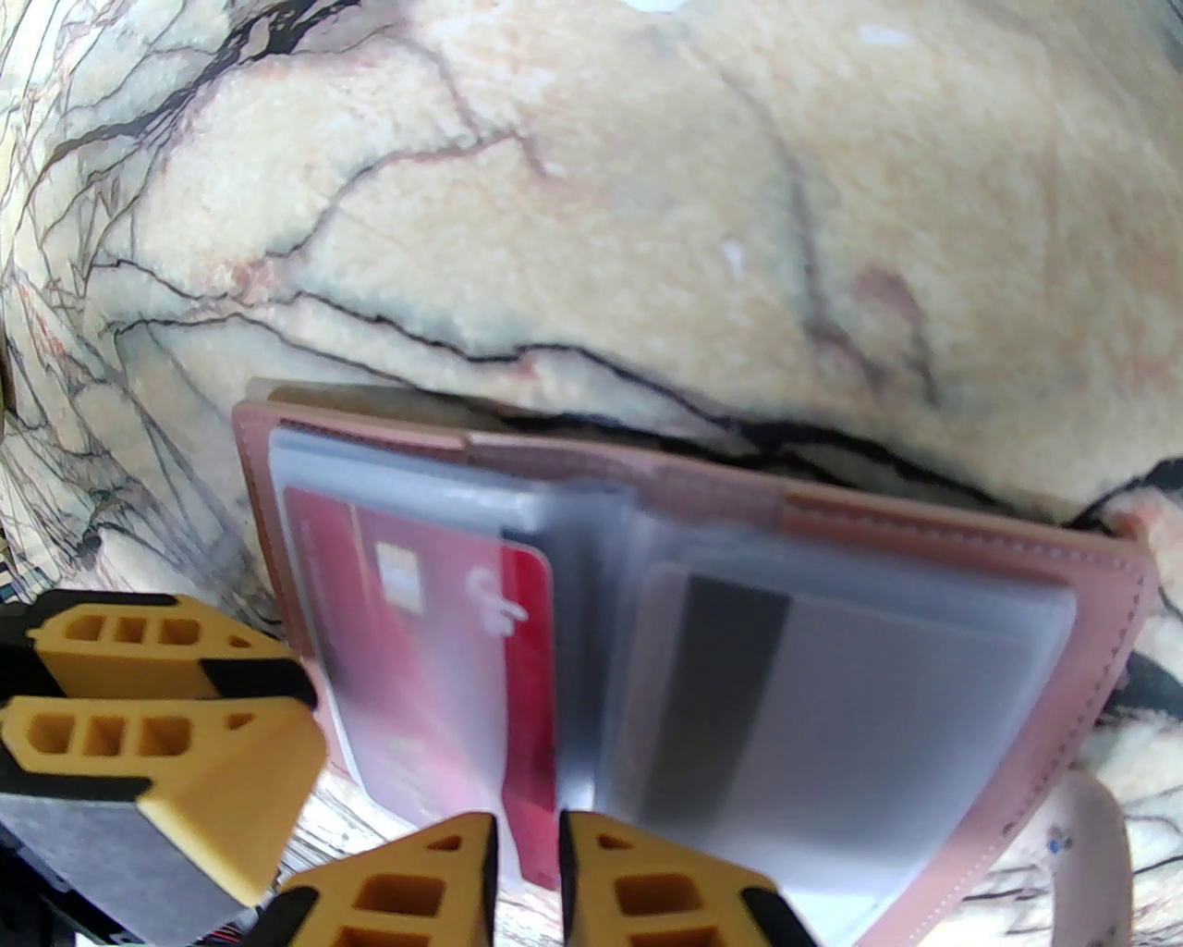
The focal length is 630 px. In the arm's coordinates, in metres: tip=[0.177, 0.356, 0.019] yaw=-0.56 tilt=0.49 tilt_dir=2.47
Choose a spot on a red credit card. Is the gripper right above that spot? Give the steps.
Red credit card: at (527, 685)
Going straight down, the gripper lands at: (556, 774)
Gap right in the image ≈ -0.005 m
Gap up in the image ≈ 0.018 m
Image right, in the arm's axes = (cos(yaw), sin(yaw)) = (cos(-0.56), sin(-0.56)) = (0.847, -0.531)
Image up, in the arm's axes = (-sin(yaw), cos(yaw)) = (0.531, 0.847)
Move = gap right × image right + gap up × image up = -0.005 × (0.847, -0.531) + 0.018 × (0.531, 0.847) = (0.005, 0.018) m
Target = tip + move = (0.177, 0.356) + (0.005, 0.018) = (0.182, 0.374) m
Distance to move = √(0.005² + 0.018²) = 0.019 m
Lined up (within 0.02 m)? 0.019 < 0.02, so yes
